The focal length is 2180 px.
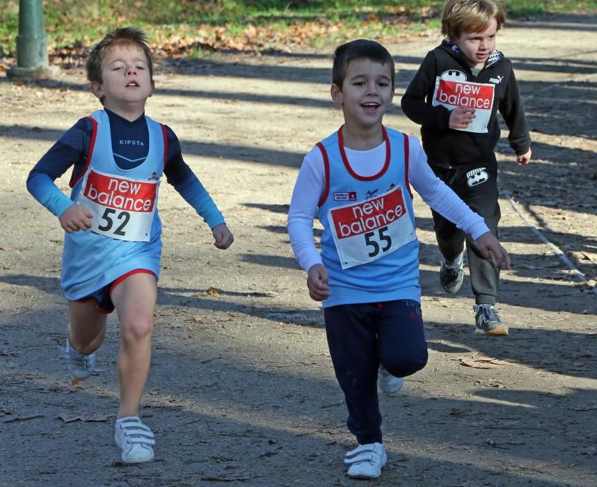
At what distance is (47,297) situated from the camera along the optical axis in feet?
42.3

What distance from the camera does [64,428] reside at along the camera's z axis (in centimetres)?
902

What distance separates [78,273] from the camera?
870 cm

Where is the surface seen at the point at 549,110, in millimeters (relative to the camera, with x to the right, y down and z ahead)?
(3144, -1670, 27312)

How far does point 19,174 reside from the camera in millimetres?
19250

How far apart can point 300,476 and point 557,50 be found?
2985cm

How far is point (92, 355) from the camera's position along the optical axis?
954cm

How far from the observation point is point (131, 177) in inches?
342

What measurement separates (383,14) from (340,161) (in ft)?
129

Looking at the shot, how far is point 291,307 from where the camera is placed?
1286 cm

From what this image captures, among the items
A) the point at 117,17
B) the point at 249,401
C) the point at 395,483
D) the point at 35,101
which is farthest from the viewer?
the point at 117,17

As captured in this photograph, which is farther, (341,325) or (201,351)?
(201,351)

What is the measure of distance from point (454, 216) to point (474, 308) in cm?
350

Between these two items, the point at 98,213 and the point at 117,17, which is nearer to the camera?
the point at 98,213

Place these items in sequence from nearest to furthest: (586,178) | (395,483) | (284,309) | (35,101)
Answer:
(395,483) < (284,309) < (586,178) < (35,101)

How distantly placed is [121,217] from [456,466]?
5.43 ft

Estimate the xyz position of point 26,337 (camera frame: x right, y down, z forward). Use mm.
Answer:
(-1426, 495, 11437)

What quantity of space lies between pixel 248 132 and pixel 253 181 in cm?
398

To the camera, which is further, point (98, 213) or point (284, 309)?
point (284, 309)

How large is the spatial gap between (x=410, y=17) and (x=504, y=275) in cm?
3243

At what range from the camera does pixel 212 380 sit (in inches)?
406

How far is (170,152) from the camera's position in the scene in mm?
9000

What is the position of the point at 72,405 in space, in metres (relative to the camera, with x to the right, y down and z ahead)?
(-0.99, 0.71, 9.58)
